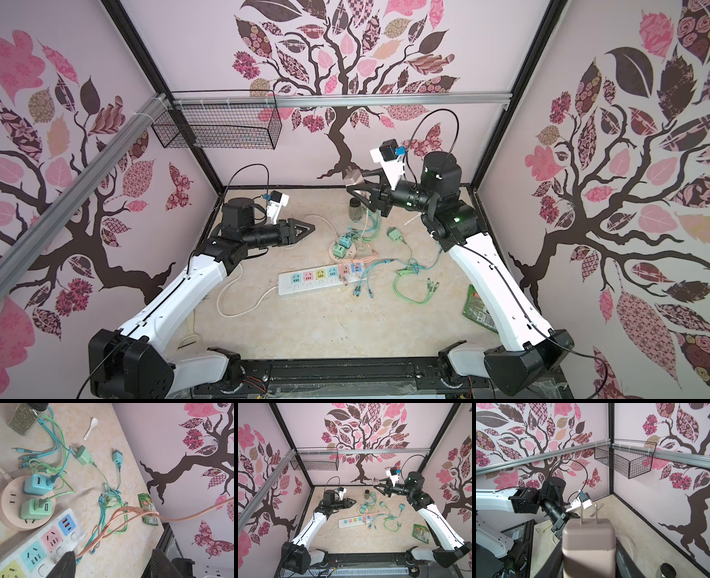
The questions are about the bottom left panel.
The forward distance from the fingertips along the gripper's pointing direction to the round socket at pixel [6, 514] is 0.14 m.
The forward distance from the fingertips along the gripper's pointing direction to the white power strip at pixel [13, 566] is 0.09 m.
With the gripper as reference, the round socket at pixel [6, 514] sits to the left.
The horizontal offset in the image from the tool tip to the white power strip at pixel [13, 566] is 0.16 m to the left.
